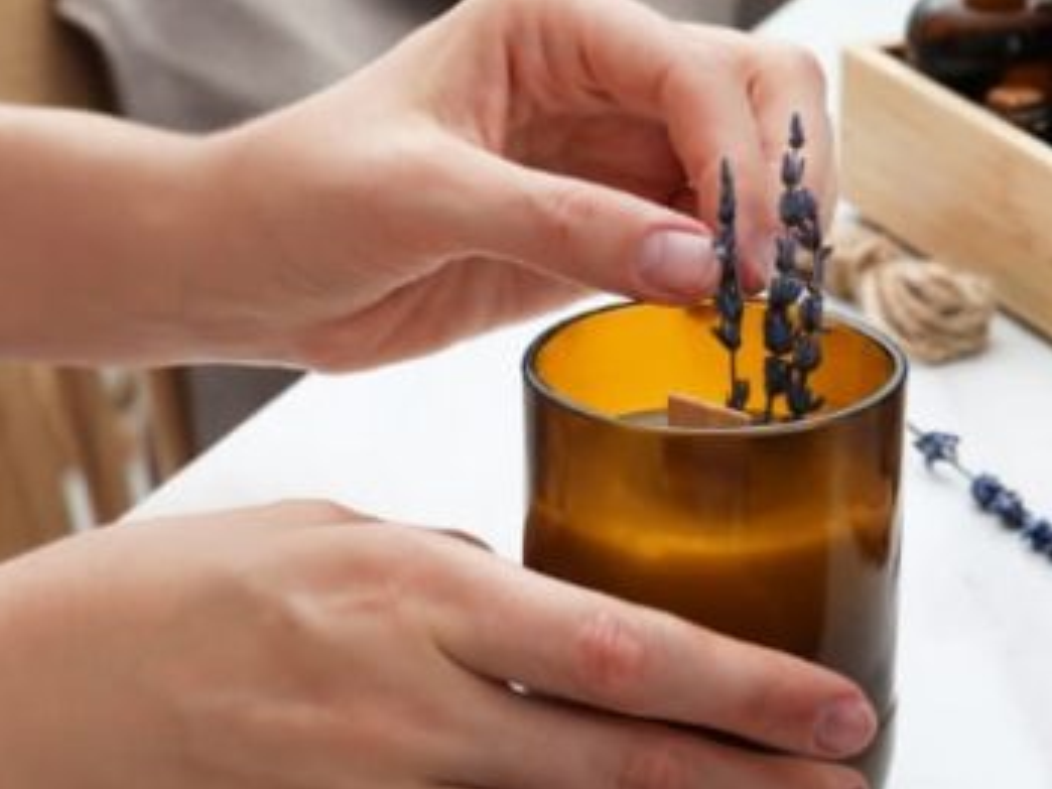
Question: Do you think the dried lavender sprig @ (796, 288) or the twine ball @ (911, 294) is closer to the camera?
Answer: the dried lavender sprig

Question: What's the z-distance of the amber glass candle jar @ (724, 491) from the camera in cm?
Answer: 90.0 centimeters

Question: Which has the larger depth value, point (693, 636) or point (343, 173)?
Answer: point (343, 173)

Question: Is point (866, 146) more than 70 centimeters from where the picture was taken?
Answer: yes

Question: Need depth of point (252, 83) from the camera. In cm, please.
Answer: 154.8 centimeters

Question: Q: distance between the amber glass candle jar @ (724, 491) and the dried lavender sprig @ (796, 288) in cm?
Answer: 5.7 centimeters

